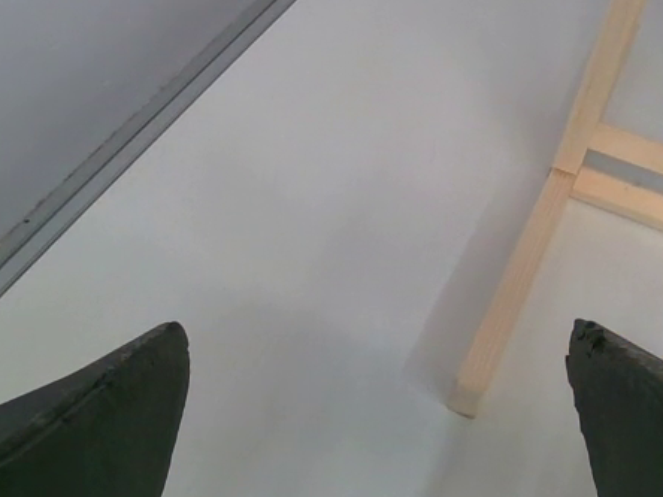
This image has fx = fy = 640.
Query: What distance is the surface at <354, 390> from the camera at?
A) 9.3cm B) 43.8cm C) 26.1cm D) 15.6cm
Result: C
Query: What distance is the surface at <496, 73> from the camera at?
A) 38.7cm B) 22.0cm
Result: A
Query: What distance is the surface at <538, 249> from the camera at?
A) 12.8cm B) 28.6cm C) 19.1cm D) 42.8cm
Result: B
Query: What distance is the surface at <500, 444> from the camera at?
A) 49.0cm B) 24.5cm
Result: B
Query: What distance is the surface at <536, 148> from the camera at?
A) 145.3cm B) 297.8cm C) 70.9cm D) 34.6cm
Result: D
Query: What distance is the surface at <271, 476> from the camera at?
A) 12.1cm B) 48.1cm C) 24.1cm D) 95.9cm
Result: C
